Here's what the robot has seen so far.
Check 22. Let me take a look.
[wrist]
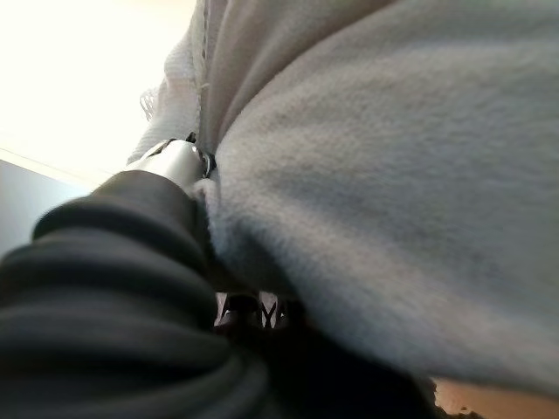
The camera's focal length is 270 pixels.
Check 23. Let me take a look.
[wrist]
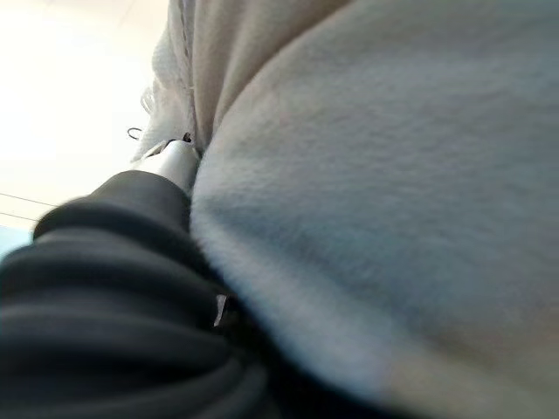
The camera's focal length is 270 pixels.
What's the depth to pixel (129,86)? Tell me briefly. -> Somewhere near 1.33 m.
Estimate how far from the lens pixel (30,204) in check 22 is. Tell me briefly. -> 0.74 m, roughly.
